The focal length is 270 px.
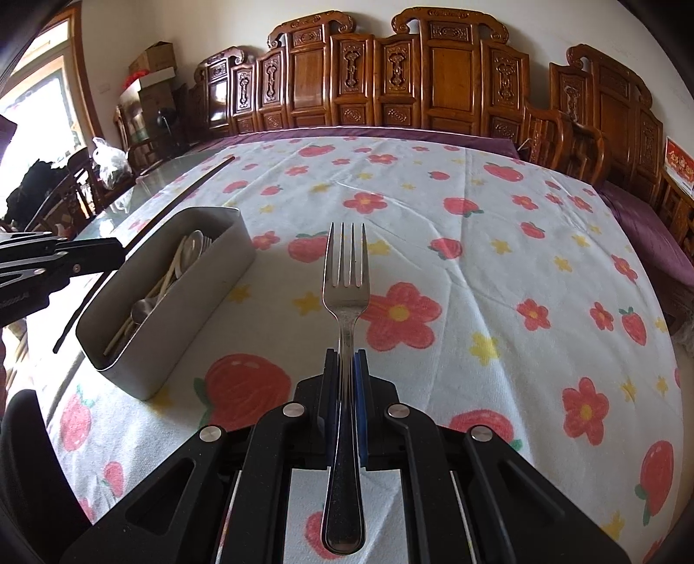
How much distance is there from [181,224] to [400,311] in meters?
0.284

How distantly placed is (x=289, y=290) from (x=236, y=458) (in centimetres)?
18.8

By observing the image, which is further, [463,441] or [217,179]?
[217,179]

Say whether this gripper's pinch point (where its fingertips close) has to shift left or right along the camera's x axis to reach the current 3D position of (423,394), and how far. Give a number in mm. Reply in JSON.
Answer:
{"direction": "right", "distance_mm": 51}

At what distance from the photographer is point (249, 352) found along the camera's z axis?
20.2cm

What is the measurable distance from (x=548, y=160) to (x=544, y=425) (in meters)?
0.736

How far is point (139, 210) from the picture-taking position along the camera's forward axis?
486 millimetres

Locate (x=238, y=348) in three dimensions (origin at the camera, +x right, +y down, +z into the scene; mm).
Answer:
(-88, 46, 205)

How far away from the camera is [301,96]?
3.672ft

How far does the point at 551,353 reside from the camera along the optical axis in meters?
0.166

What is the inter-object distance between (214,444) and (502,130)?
128.8cm

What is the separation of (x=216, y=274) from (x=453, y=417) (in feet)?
0.744

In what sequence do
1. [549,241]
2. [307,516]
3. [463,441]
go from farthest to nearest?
[549,241]
[307,516]
[463,441]

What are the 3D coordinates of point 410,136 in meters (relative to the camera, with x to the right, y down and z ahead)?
(0.254, -0.611, 0.896)

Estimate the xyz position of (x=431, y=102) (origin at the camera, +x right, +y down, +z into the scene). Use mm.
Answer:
(379, -835, 911)

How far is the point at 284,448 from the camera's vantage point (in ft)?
0.207

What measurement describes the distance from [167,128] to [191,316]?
6.342 feet

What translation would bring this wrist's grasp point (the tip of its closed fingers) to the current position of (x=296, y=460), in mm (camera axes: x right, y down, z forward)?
(-16, 12, -63)

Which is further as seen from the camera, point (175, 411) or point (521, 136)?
point (521, 136)

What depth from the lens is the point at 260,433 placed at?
0.221 ft

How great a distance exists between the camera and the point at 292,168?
0.456m

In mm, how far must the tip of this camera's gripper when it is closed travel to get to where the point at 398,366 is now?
66

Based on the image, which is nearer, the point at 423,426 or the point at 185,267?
the point at 423,426

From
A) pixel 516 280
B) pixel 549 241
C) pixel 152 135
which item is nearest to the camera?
pixel 516 280

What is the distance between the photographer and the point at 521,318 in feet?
0.635

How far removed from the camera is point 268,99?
1.185m

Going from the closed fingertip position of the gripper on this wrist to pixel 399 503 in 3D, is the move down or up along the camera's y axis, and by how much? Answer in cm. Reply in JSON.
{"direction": "down", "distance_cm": 8.7}
